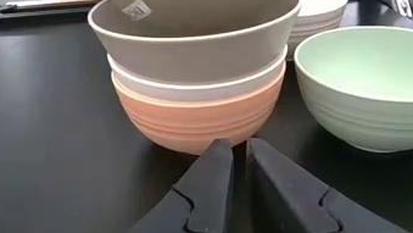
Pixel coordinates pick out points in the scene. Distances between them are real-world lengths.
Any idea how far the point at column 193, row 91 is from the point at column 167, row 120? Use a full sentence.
distance from the point at column 193, row 91 to the point at column 167, row 120 is roughly 30 mm
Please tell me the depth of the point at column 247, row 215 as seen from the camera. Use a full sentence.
In camera coordinates, the point at column 247, row 215 has a depth of 299 mm.
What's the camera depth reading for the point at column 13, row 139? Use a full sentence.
The depth of the point at column 13, row 139 is 401 mm.
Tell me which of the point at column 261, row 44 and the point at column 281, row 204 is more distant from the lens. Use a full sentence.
Looking at the point at column 261, row 44 and the point at column 281, row 204, the one further back is the point at column 261, row 44.
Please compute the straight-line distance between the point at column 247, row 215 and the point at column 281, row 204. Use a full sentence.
A straight line from the point at column 247, row 215 to the point at column 281, row 204 would be 233 mm long.
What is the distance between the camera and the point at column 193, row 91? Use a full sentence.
The point at column 193, row 91 has a depth from the camera of 266 mm.
